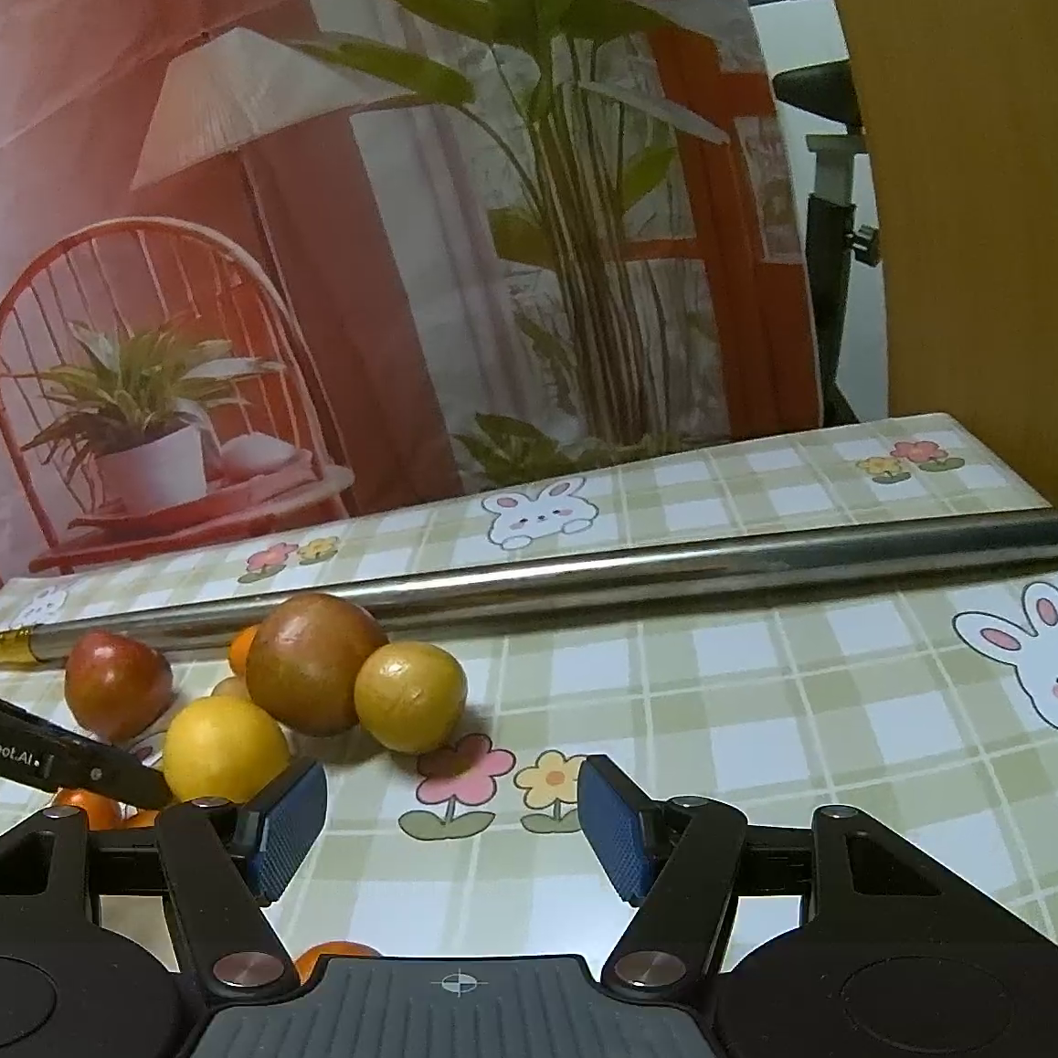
From the camera's view, which side of the apple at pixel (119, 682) faces away from the lemon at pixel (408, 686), right or left, so a sideways reach there won't hit the lemon?
Answer: Left.
If you numbered the apple and the lemon from left to right, which would get number 1: the lemon or the apple?
Answer: The apple.
